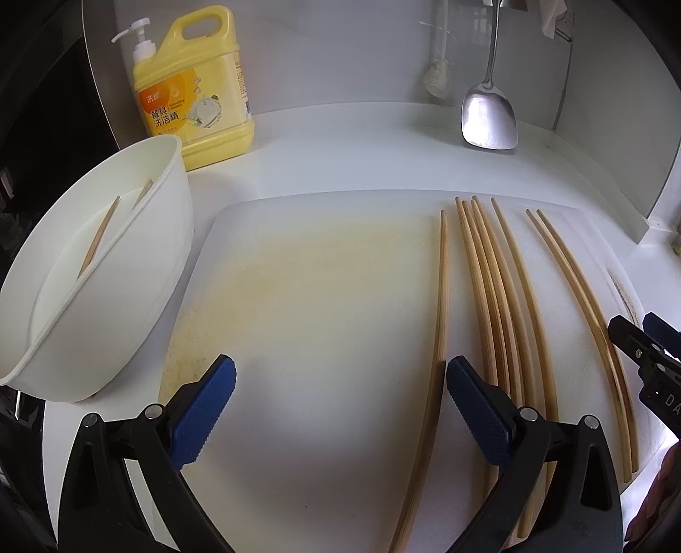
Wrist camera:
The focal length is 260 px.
Question: How far off is the spot at pixel (467, 136) from whoever took this picture?
Answer: 0.280m

Question: What depth would a depth sensor at the camera report for the spot at pixel (295, 395)?
Answer: 0.113m

Question: Say how far the spot at pixel (174, 293) is from the spot at pixel (319, 490).
Answer: 0.160m

Question: Is the spot at pixel (320, 379) nearer than 0.3m to the camera or not? (yes/no)
Answer: yes

Question: distance camera the spot at pixel (170, 385)
Answer: 0.116m

Question: What's the range from the camera to the spot at pixel (319, 490)?
Answer: 0.086m

